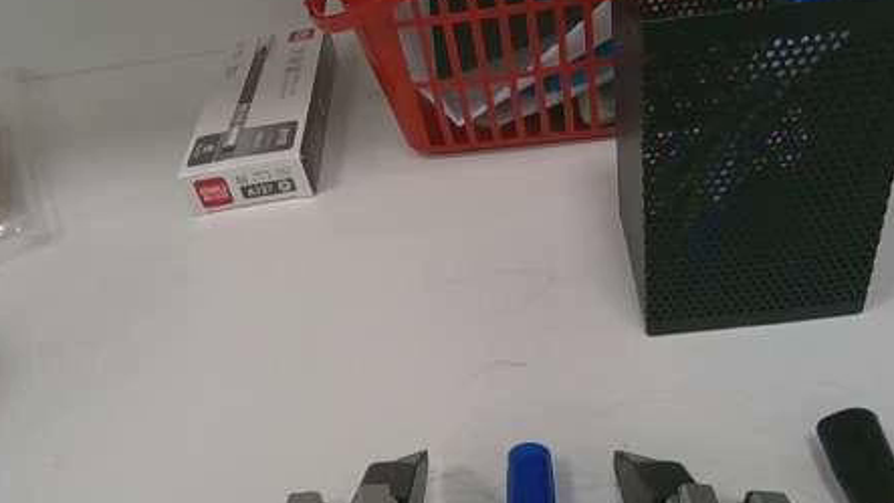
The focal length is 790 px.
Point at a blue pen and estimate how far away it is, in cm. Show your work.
Pixel: (533, 497)
Opposite edges: (505, 495), (555, 495)
Size in the image = 555 - 505 = 50 px
True size ≈ 1.3 cm
Distance from the camera = focal length * true size / size in the image = 790 * 1.3 / 50 = 20.5 cm
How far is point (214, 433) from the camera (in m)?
0.26
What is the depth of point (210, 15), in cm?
49.0
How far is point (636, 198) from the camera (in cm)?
24.5
